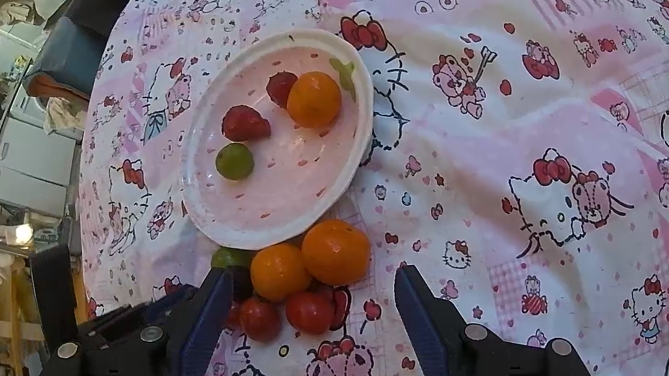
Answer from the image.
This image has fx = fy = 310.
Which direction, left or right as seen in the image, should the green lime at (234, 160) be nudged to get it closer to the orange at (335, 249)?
right
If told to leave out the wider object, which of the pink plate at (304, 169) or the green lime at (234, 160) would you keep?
the green lime
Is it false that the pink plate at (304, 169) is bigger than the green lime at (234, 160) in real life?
no
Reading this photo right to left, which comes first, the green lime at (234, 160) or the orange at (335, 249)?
the orange
